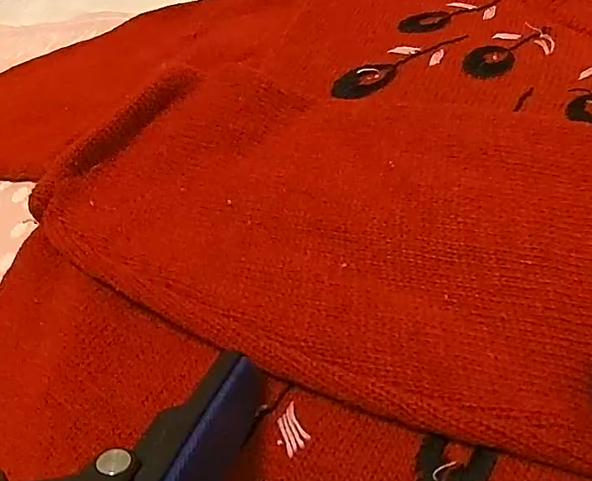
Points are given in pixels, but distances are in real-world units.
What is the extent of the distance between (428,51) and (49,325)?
0.599ft

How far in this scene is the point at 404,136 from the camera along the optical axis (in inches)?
6.55

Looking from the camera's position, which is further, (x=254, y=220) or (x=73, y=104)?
(x=73, y=104)

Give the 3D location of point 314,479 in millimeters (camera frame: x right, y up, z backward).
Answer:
(2, -51, -101)

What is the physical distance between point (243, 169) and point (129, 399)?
0.086 metres

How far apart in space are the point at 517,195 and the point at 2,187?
252 millimetres

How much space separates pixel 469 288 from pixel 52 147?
0.219 meters

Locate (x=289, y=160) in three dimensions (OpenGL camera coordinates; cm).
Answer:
(-0.3, 2.7, -17.2)

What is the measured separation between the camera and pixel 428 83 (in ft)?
0.615

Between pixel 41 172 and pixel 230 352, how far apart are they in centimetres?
17.7

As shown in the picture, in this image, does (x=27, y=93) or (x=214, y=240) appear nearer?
(x=214, y=240)

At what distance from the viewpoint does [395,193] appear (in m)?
0.149

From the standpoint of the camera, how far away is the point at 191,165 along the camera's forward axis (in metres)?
0.181

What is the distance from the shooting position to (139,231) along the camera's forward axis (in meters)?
0.162

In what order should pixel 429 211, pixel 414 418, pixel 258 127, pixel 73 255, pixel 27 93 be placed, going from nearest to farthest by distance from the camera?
1. pixel 414 418
2. pixel 429 211
3. pixel 73 255
4. pixel 258 127
5. pixel 27 93

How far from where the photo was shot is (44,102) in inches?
11.12

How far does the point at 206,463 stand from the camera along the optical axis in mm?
88

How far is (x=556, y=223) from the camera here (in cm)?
12.6

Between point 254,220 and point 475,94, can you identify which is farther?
point 475,94

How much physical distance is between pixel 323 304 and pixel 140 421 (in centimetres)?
5.7

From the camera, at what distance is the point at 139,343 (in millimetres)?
138

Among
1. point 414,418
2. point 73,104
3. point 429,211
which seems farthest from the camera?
point 73,104

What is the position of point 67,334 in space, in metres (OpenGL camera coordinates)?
(-0.073, -0.029, -0.147)
